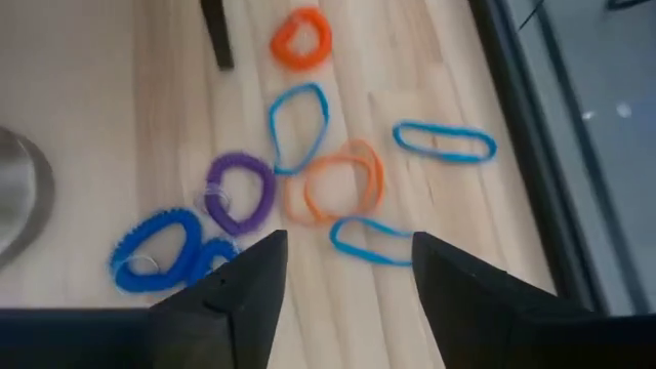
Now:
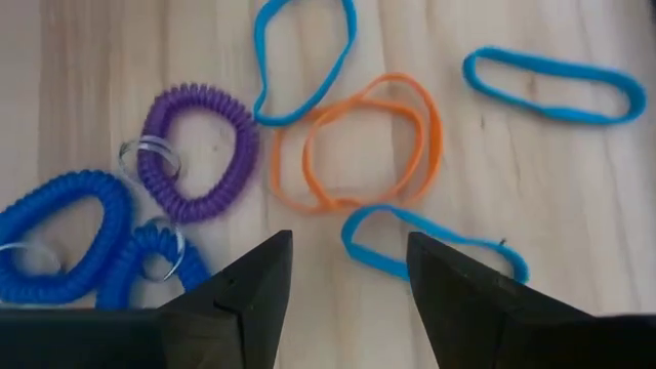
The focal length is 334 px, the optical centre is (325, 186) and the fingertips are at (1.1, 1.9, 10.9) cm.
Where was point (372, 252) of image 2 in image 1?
[349, 245]
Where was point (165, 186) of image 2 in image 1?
[222, 214]
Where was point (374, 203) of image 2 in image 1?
[347, 216]
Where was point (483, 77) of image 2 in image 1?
[405, 138]
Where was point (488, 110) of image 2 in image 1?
[409, 157]
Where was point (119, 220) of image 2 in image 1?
[196, 237]
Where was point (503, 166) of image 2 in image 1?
[421, 190]
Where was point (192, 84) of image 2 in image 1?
[232, 152]
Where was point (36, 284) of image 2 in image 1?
[146, 280]
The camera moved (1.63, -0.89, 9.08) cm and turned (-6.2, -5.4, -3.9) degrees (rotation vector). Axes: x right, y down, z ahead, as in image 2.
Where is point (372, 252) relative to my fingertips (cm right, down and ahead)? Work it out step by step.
In image 1: (349, 245)
Lens distortion: small
Corrected for the turn = (349, 245) rotated by (6.2, 5.4, 3.9) degrees = (378, 211)
Disparity in y = 211 − 252 = -41 px
Pixels from centre = 211 − 186 = 25 px
Depth = (focal length × move down − pixels from centre × move ahead) / disparity = (334 × (-0.89) − 25 × 9.08) / (-41) = (-297.26 − 227) / (-41) = -524.26 / (-41) = 12.8 cm
Right of the camera = (x − centre x) × depth / focal length = (372 − 325) × 12.8 / 334 = 1.8 cm
Down from the camera = (y − centre y) × depth / focal length = (252 − 186) × 12.8 / 334 = 2.5 cm
Offset = (right, down, depth) − fingertips = (1.8, 2.5, 12.8) − (1.1, 1.9, 10.9) = (0.7, 0.6, 1.9) cm
Would the fingertips close on that exact spot? no
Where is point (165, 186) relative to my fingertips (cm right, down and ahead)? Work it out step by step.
In image 1: (222, 214)
Lens distortion: small
Corrected for the turn = (222, 214) rotated by (6.2, 5.4, 3.9) degrees = (255, 172)
Disparity in x = 255 − 165 = 90 px
Pixels from centre = 255 − 325 = -70 px
Depth = (focal length × move right − pixels from centre × move ahead) / disparity = (334 × 1.63 − (-70) × 9.08) / 90 = (544.42 − (-635.6)) / 90 = 1180.02 / 90 = 13.1 cm
Right of the camera = (x − centre x) × depth / focal length = (165 − 325) × 13.1 / 334 = -6.3 cm
Down from the camera = (y − centre y) × depth / focal length = (186 − 186) × 13.1 / 334 = 0.0 cm
Offset = (right, down, depth) − fingertips = (-6.3, 0.0, 13.1) − (1.1, 1.9, 10.9) = (-7.4, -1.9, 2.2) cm
Would the fingertips close on that exact spot? no
